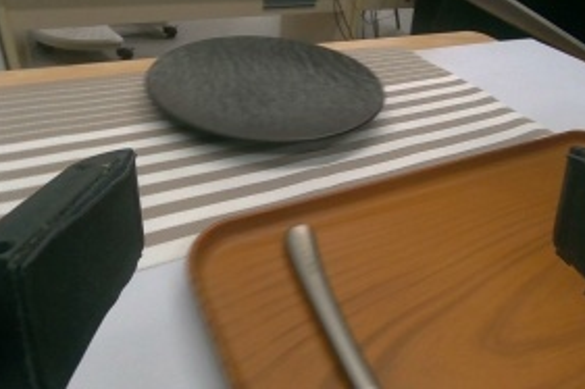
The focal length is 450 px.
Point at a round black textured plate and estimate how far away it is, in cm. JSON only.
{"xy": [271, 90], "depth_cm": 41.6}
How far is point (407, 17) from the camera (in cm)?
189.0
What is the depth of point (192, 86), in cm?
39.3
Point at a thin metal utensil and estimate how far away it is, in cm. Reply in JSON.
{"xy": [302, 248], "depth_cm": 25.0}
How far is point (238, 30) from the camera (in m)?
2.186
